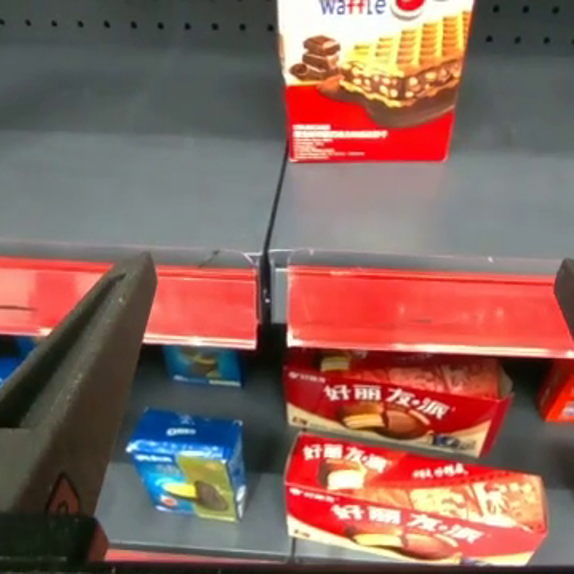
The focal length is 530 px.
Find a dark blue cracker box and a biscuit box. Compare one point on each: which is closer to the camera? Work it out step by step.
Dark blue cracker box: pixel (199, 365), depth ≈ 62.2 cm
Biscuit box: pixel (386, 502), depth ≈ 44.8 cm
Comparison: 44.8 < 62.2
Closer to the camera: biscuit box
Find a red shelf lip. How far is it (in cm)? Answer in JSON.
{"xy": [362, 309], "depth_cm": 24.2}
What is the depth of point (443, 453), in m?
0.587
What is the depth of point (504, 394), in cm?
52.7
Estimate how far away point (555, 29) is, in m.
0.416
